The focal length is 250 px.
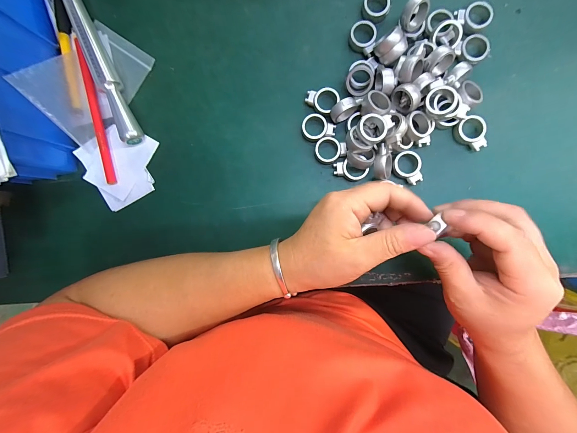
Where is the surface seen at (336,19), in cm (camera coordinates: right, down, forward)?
(4.9, -20.1, 25.8)

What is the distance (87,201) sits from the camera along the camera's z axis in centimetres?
27.8

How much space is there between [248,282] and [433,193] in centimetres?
20.2

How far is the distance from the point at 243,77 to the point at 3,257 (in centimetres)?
33.0

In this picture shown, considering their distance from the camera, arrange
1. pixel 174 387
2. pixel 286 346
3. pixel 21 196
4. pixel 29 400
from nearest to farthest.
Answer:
pixel 29 400
pixel 174 387
pixel 286 346
pixel 21 196

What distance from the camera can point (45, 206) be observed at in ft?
0.915

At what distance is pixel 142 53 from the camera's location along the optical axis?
26.7cm

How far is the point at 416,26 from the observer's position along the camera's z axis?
24.2 cm

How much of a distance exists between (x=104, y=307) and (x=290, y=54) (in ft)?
0.940

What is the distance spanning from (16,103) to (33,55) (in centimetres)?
6.4

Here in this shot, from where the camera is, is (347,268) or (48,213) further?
(48,213)

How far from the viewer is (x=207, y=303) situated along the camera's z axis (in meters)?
0.206

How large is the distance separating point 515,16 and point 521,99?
0.267 ft

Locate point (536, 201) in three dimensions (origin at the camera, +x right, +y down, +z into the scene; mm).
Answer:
(245, -15, 249)

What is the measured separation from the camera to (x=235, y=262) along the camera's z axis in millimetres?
206

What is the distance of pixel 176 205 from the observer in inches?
10.82

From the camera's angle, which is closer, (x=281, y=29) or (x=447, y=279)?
(x=447, y=279)

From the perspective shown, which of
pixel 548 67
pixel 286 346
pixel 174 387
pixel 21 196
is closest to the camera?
pixel 174 387

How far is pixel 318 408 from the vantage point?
0.505 ft

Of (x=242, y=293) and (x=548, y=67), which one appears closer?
(x=242, y=293)

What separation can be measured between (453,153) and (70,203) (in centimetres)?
40.9

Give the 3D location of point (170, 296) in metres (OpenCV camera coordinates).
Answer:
(-0.096, 0.065, 0.204)

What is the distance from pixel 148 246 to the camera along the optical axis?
0.910ft
